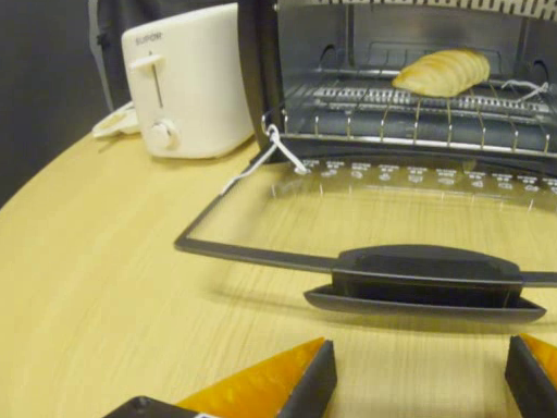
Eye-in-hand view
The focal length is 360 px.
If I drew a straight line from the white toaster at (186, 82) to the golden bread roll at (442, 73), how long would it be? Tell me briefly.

Looks like 22.5 cm.

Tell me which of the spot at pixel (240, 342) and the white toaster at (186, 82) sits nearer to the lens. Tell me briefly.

the spot at pixel (240, 342)

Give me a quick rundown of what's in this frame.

A wrist or gripper camera view of an open toaster oven with a bread-like item on its rack, next to another small appliance on a wood-look table, with gripper fingers at the bottom edge.

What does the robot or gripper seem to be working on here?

It looks like it's putting food into the toaster oven or taking it out, or handling the oven door.

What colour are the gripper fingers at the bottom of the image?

They're orange and black.

